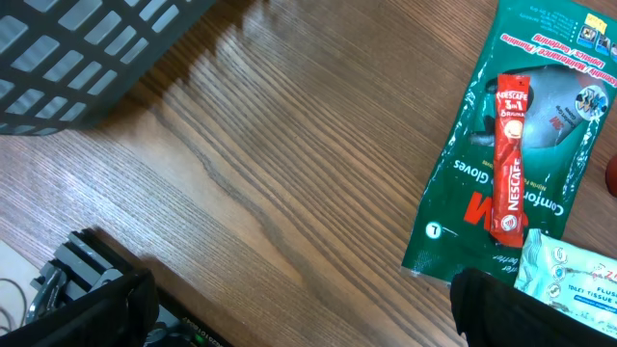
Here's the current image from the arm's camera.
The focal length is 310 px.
Would packing the pale tissue pack away shrink the tally of items left of the gripper in the camera's view?
Answer: No
Hit the pale tissue pack sideways toward the nearest side edge of the frame. Which way is that, right or left?
Answer: Right
Before grasping, the arm should get the packet at 551,40 into the image centre. Should the camera yaw left or right?
Answer: Right
Which side edge of the image, left or right, would the packet at 551,40 reach if pushed sideways along the longest route out?
Answer: Left
